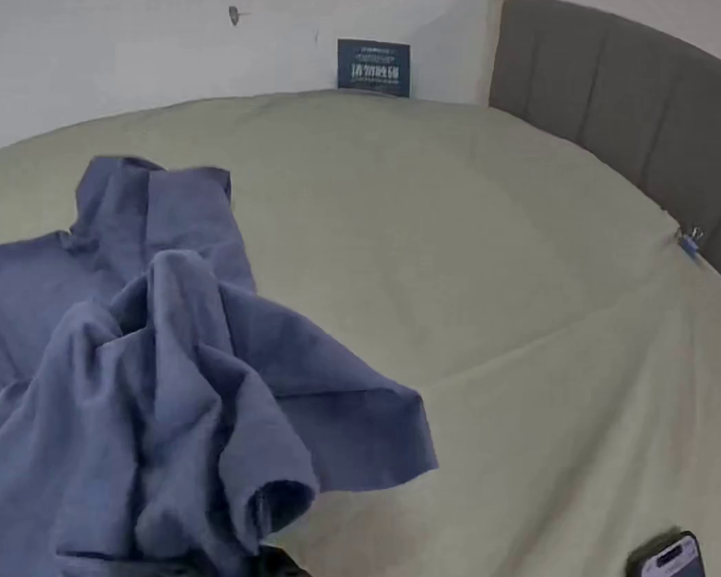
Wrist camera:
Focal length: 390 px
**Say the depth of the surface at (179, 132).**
52.0 centimetres

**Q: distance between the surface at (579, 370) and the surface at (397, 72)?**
85.0 centimetres

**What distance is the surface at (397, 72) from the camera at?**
88.3 centimetres

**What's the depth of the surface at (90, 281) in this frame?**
20.6 centimetres

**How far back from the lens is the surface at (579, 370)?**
24.6 centimetres

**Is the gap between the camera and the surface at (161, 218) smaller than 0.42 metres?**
yes

